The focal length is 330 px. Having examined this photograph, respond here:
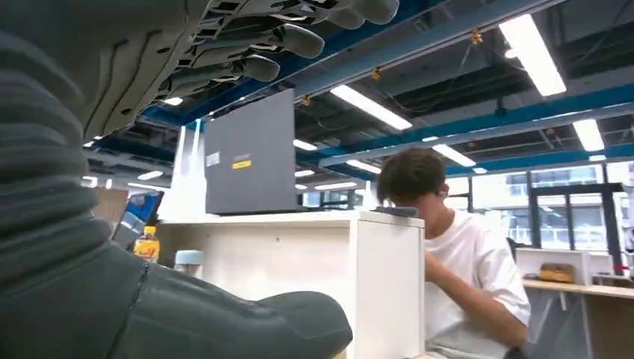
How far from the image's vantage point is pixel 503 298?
2.615 feet

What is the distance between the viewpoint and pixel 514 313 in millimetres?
780

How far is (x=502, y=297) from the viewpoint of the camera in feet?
2.622

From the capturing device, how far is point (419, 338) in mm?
571

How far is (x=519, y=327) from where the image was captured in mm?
770
